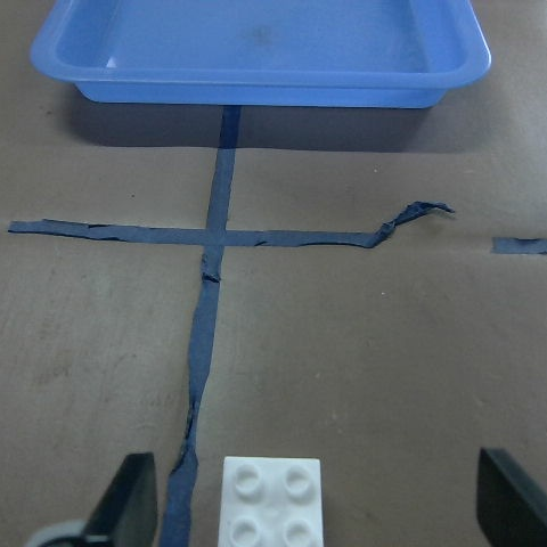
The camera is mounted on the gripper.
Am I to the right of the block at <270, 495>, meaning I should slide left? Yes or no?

yes

